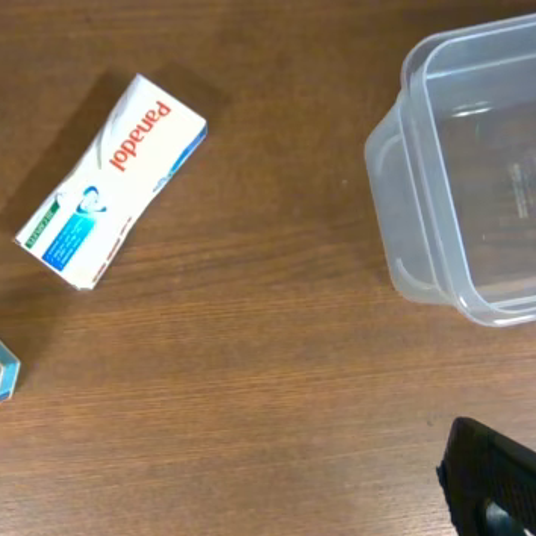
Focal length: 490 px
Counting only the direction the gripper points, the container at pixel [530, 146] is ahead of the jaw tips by 24.9 cm.
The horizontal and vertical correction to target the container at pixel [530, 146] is 20.7 cm right and 0.8 cm up.
